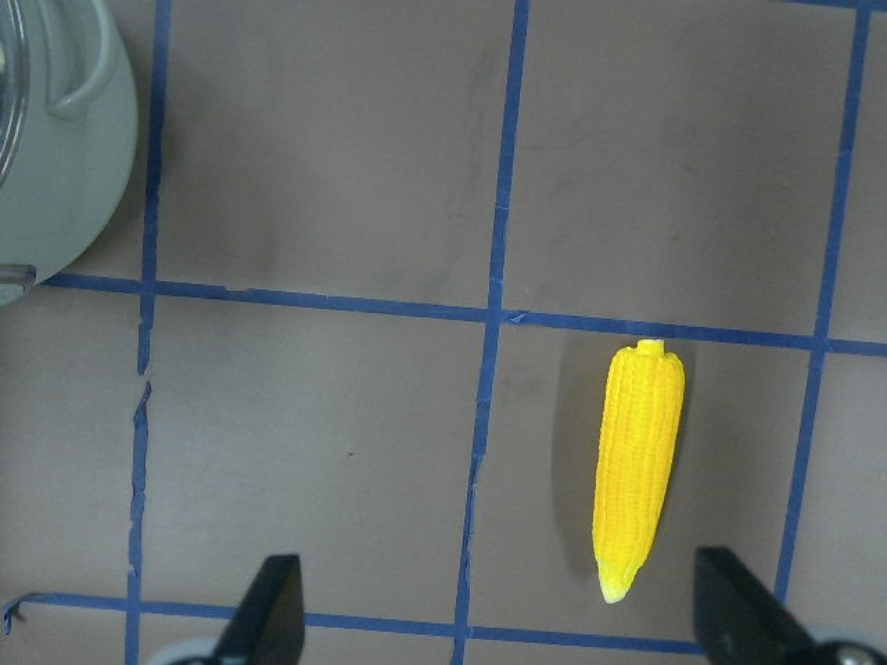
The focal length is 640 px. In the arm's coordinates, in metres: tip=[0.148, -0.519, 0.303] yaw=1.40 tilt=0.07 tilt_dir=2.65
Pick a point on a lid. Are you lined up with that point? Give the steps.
Lid: pixel (14, 58)
Going straight down, the gripper lands at: (458, 400)
Offset right in the image ~ -0.212 m
Offset up in the image ~ 0.191 m
Image right, in the arm's axes = (cos(yaw), sin(yaw)) = (cos(1.40), sin(1.40)) = (0.170, 0.985)
Image up, in the arm's axes = (-sin(yaw), cos(yaw)) = (-0.985, 0.170)
Move = offset right * image right + offset up * image up = -0.212 * (0.170, 0.985) + 0.191 * (-0.985, 0.170) = (-0.224, -0.176) m
New position = tip + move = (0.148, -0.519) + (-0.224, -0.176) = (-0.076, -0.695) m
Length of the move = sqrt((-0.224)**2 + (-0.176)**2) = 0.285 m
Lined up (within 0.02 m)? 0.285 >= 0.02, so no
